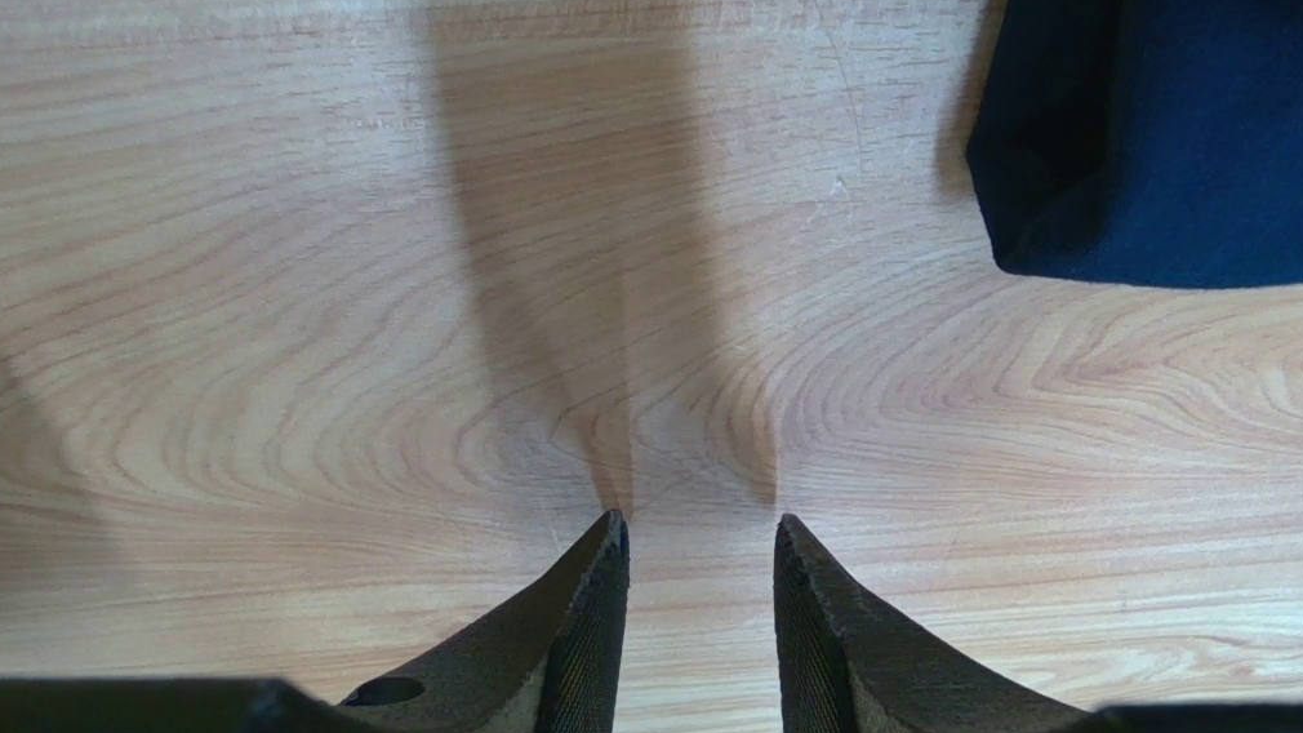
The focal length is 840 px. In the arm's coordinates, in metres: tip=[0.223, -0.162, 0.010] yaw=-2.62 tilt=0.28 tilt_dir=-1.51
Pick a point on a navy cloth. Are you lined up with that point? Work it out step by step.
Navy cloth: at (1244, 132)
Where the gripper would land: (695, 513)
Gap right in the image ≈ 0.061 m
Gap up in the image ≈ 0.074 m
Image right, in the arm's axes = (cos(yaw), sin(yaw)) = (cos(-2.62), sin(-2.62)) = (-0.867, -0.498)
Image up, in the arm's axes = (-sin(yaw), cos(yaw)) = (0.498, -0.867)
Move = gap right * image right + gap up * image up = 0.061 * (-0.867, -0.498) + 0.074 * (0.498, -0.867) = (-0.016, -0.095) m
Target = tip + move = (0.223, -0.162) + (-0.016, -0.095) = (0.207, -0.257) m
Distance to move = sqrt((-0.016)^2 + (-0.095)^2) = 0.096 m
Lined up (within 0.02 m)? 0.096 >= 0.02, so no
